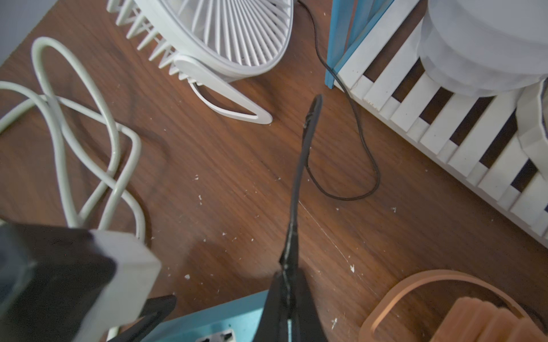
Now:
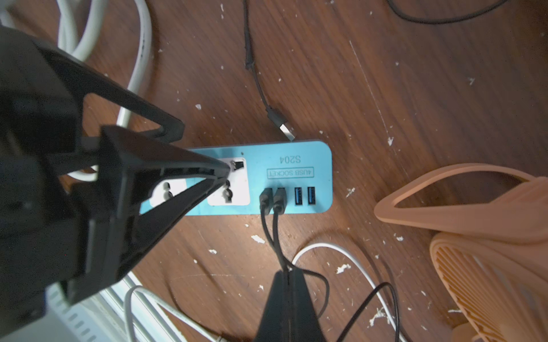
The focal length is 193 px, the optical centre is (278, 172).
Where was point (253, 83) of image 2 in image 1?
[231, 247]
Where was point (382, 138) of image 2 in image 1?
[345, 268]
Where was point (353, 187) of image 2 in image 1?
[335, 318]
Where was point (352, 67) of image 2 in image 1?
[305, 218]
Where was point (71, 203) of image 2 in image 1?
moved
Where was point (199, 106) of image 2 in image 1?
[187, 276]
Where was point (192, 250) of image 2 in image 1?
out of view
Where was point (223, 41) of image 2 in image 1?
[202, 220]
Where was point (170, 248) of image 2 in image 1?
out of view
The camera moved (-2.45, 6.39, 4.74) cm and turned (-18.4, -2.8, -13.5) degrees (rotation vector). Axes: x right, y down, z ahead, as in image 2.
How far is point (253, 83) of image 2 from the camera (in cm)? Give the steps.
Match in image 1: (231, 247)
Lens distortion: small, but non-square pixels can throw off triangulation
Estimated depth ≈ 16.1 cm
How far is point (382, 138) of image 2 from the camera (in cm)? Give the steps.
Match in image 1: (345, 268)
Lens distortion: small, but non-square pixels can throw off triangulation
Estimated depth ≈ 15.6 cm
